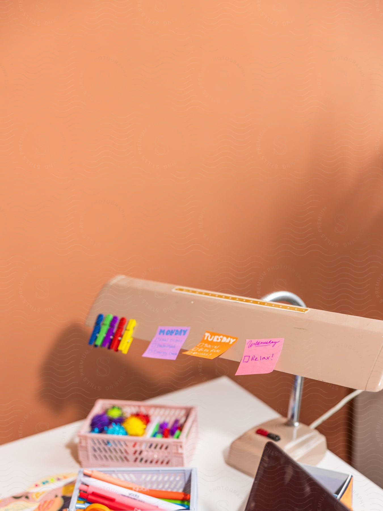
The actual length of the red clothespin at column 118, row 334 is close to 6.2 cm.
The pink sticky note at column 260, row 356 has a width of 6.4 cm.
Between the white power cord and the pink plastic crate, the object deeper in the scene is the white power cord.
